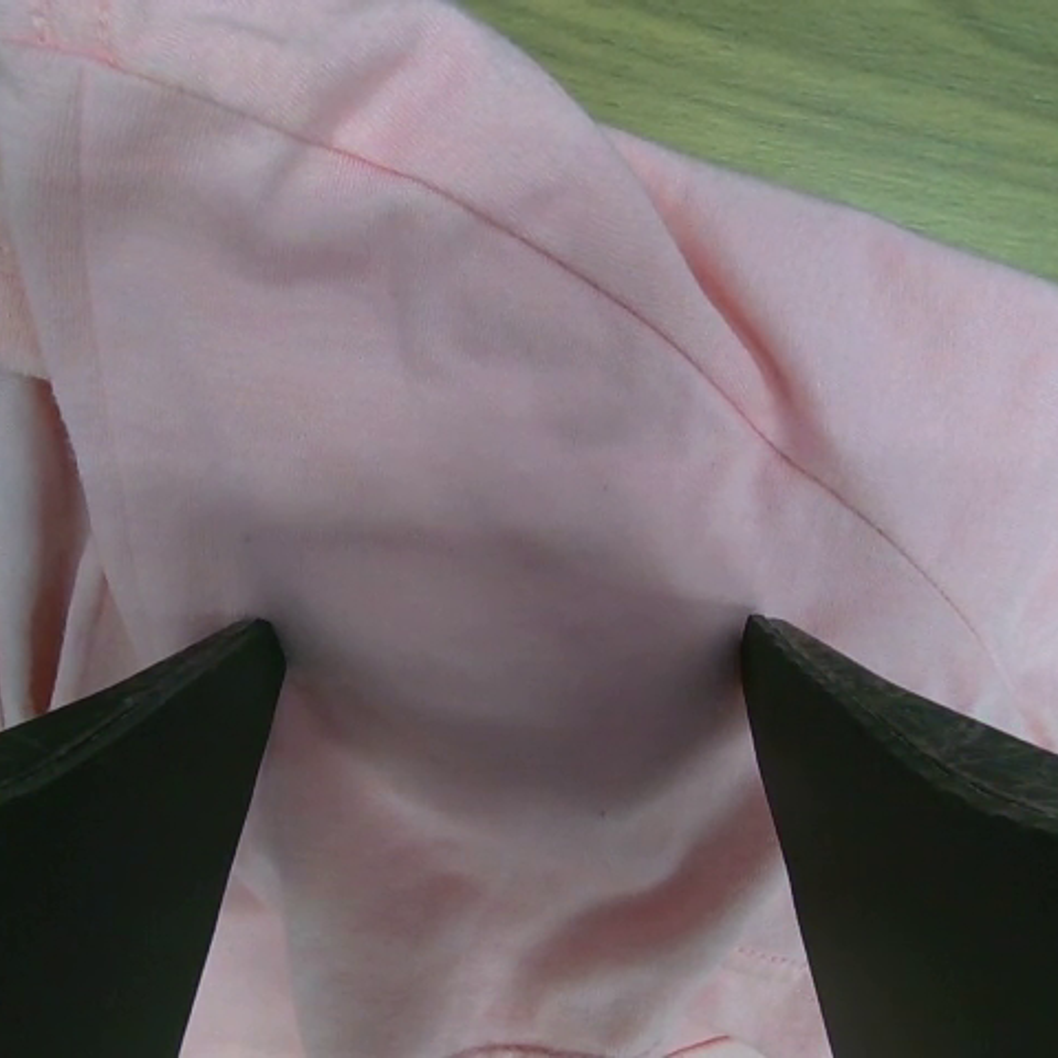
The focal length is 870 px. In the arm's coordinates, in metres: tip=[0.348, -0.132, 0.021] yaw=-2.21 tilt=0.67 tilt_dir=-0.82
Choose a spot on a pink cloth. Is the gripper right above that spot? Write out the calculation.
Pink cloth: at (274, 309)
Spot straight below the gripper: (506, 631)
Error right in the image ≈ -0.036 m
Error up in the image ≈ 0.055 m
Image right, in the arm's axes = (cos(yaw), sin(yaw)) = (cos(-2.21), sin(-2.21)) = (-0.597, -0.803)
Image up, in the arm's axes = (-sin(yaw), cos(yaw)) = (0.803, -0.597)
Move = error right × image right + error up × image up = -0.036 × (-0.597, -0.803) + 0.055 × (0.803, -0.597) = (0.066, -0.004) m
Target = tip + move = (0.348, -0.132) + (0.066, -0.004) = (0.414, -0.136) m
Length of the move = √(0.066² + (-0.004)²) = 0.066 m
Lined up (within 0.02 m)? 0.066 ≥ 0.02, so no
